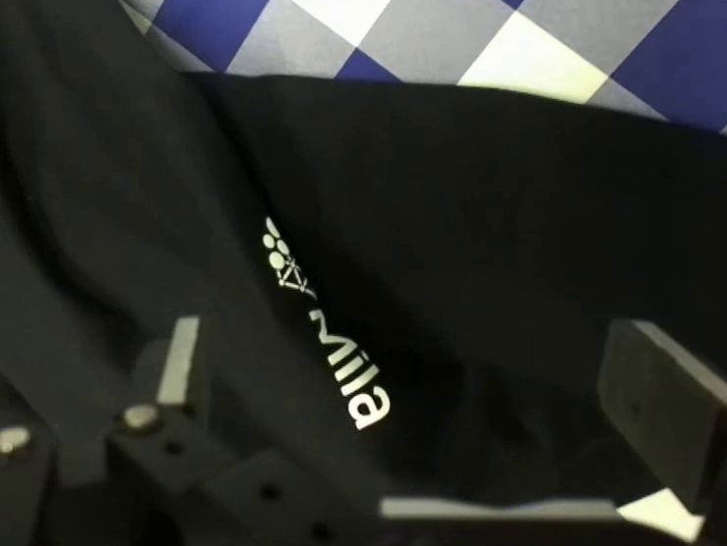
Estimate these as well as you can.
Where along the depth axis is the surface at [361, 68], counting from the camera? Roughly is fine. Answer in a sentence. The estimated depth of the surface at [361, 68] from the camera is 29 centimetres.
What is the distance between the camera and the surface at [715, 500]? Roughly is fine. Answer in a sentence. The surface at [715, 500] sits 10 centimetres from the camera.
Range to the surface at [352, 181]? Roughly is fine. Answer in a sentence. The surface at [352, 181] is at a depth of 29 centimetres.
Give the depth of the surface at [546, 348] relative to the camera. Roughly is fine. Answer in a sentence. The range from the camera to the surface at [546, 348] is 28 centimetres.
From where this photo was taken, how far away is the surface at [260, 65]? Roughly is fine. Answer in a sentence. The camera is separated from the surface at [260, 65] by 30 centimetres.
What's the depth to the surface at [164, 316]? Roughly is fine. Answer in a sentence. The range from the camera to the surface at [164, 316] is 28 centimetres.
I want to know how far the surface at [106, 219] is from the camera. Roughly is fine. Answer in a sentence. The picture puts the surface at [106, 219] at a depth of 28 centimetres.
